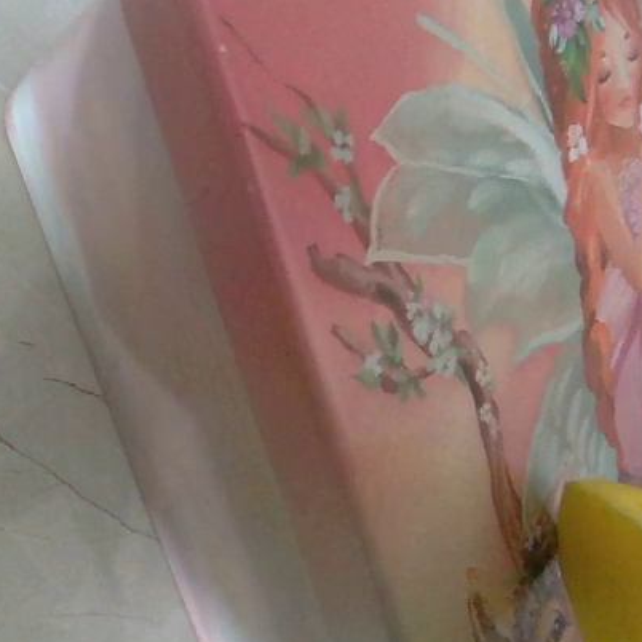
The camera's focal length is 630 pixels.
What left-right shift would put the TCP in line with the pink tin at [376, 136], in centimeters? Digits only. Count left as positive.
-1.5

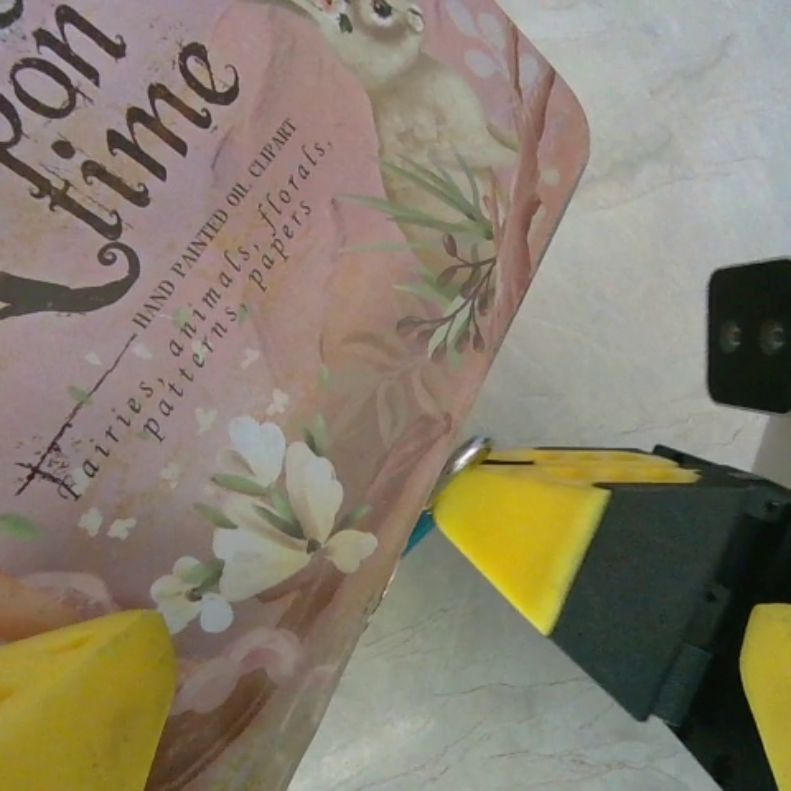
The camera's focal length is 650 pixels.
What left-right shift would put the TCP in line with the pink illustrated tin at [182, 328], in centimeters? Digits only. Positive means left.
4.3

